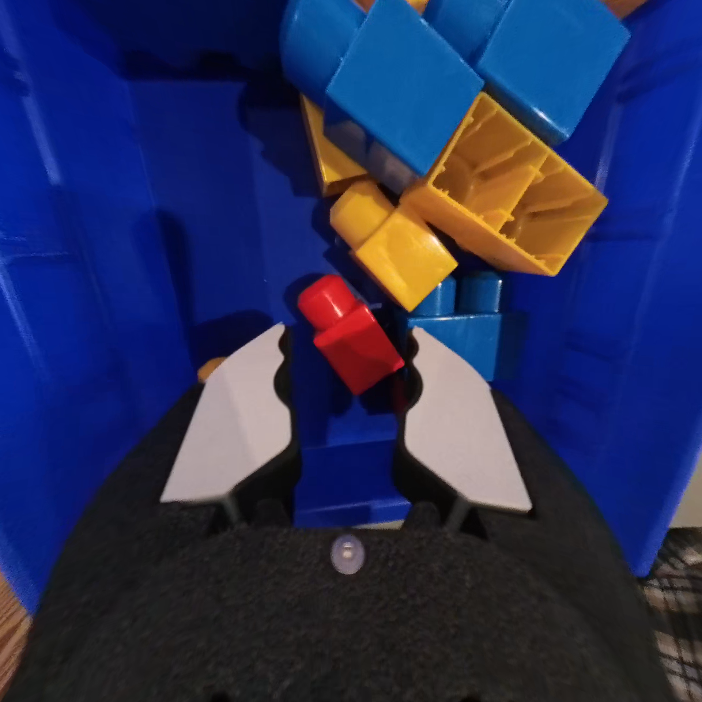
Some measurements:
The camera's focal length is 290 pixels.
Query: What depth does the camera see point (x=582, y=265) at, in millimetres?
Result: 124 millimetres
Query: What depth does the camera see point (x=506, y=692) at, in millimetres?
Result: 37 millimetres
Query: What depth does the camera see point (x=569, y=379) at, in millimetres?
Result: 136 millimetres
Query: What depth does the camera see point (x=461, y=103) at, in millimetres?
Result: 89 millimetres
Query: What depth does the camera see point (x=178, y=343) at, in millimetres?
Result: 159 millimetres
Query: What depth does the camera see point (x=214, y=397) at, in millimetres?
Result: 85 millimetres
